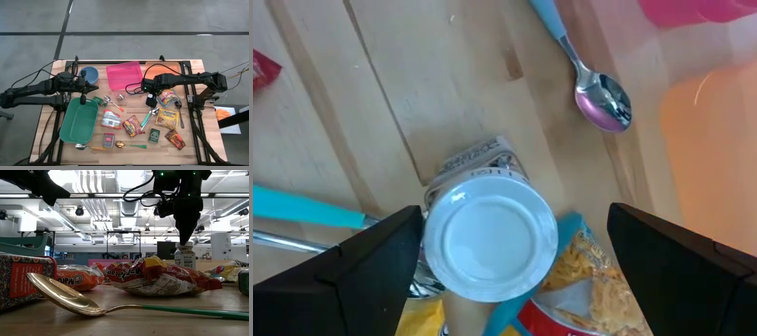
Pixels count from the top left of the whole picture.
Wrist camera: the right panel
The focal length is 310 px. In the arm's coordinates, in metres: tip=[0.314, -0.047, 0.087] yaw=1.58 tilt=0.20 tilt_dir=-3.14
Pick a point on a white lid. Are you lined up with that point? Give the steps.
White lid: pixel (489, 236)
Going straight down, the gripper lands at: (522, 221)
Gap right in the picture ≈ -0.012 m
Gap up in the picture ≈ -0.002 m
Picture right, in the arm's axes = (cos(yaw), sin(yaw)) = (cos(1.58), sin(1.58)) = (-0.009, 1.000)
Picture up, in the arm's axes = (-sin(yaw), cos(yaw)) = (-1.000, -0.009)
Move = gap right × picture right + gap up × picture up = -0.012 × (-0.009, 1.000) + (-0.002) × (-1.000, -0.009) = (0.002, -0.012) m
New position = tip + move = (0.314, -0.047) + (0.002, -0.012) = (0.316, -0.059) m
Distance to move = √(0.002² + (-0.012)²) = 0.012 m
Lined up (within 0.02 m)? 0.012 < 0.02, so yes
